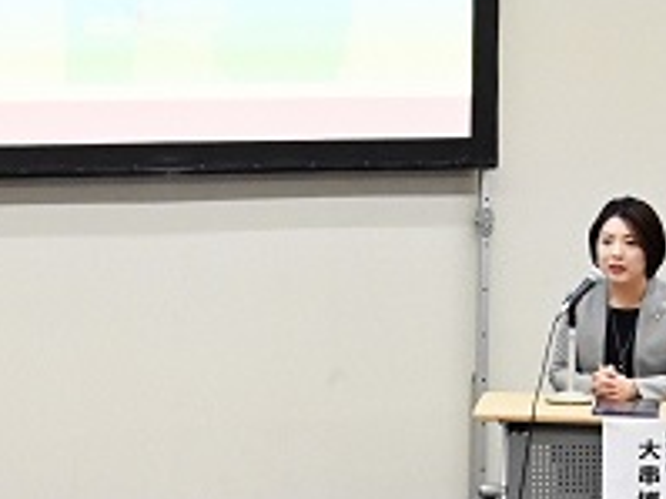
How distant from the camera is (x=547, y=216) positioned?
8832 mm

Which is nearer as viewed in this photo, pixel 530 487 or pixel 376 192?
pixel 530 487

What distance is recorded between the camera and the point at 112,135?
822 centimetres

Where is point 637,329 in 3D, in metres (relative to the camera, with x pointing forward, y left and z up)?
(7.45, -0.83, -0.22)

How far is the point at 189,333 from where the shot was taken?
841cm

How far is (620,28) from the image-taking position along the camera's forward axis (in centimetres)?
889

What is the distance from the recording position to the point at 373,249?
28.3 feet

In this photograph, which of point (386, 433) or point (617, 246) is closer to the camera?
point (617, 246)

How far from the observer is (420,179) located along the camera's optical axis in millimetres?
8650

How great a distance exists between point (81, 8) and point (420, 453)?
1.82 meters

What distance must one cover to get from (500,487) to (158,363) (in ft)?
4.71

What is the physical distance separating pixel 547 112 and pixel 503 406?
5.85ft

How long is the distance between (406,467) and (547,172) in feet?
3.44

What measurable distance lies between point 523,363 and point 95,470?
1.45m

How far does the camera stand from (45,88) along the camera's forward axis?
811cm

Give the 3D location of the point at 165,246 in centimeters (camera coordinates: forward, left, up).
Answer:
(834, 51, 1)

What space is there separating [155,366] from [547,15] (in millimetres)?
1704

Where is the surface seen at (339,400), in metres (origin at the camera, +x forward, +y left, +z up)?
(8.63, -0.02, -0.48)

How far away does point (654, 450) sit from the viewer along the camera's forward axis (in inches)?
279

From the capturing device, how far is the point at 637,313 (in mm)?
7462
